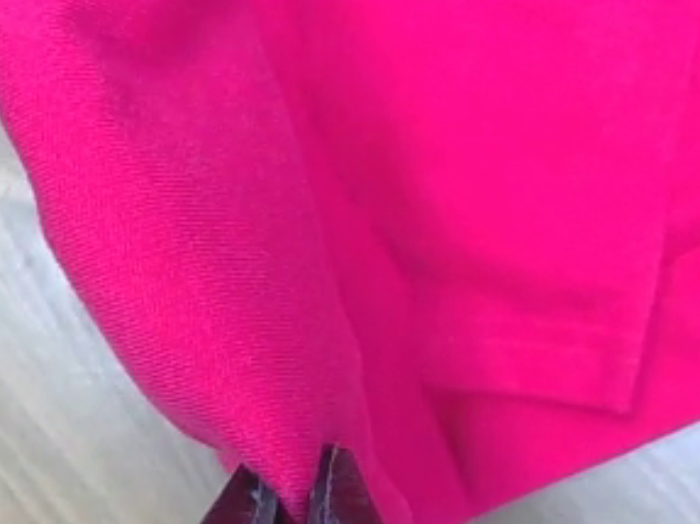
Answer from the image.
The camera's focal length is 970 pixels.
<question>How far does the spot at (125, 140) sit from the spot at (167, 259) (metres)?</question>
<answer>~0.017 metres</answer>
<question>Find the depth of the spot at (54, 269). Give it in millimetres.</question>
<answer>Its depth is about 321 millimetres.</answer>
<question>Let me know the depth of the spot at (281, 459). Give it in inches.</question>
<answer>Roughly 5.1 inches from the viewpoint.</answer>
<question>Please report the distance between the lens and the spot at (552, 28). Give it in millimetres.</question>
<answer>289 millimetres from the camera.</answer>
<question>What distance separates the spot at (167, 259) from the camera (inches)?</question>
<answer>Close to 5.2 inches.</answer>
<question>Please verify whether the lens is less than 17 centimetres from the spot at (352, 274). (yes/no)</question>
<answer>no</answer>
